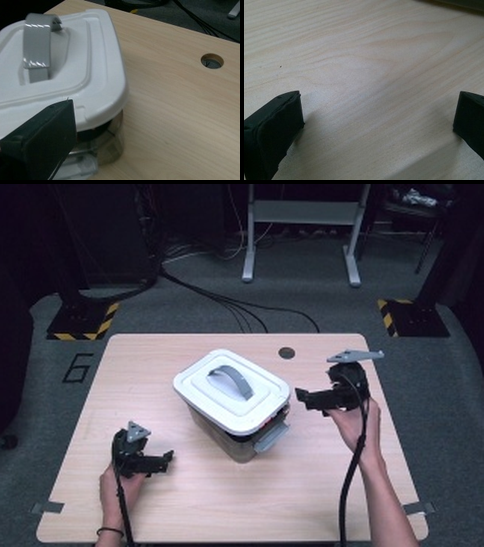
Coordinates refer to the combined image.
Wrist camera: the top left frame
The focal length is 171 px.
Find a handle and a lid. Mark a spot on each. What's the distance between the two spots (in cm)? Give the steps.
Handle: pixel (38, 47), depth ≈ 19.3 cm
Lid: pixel (73, 73), depth ≈ 19.5 cm
Offset in the image plane ≈ 5.0 cm
Depth offset = 19.5 - 19.3 = 0.2 cm
Distance = √(offset in the image plane² + depth offset²) = √(5.0² + 0.2²) = 5.0 cm
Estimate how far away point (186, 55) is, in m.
0.394
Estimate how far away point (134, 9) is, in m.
1.693
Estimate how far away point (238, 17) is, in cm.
151.4
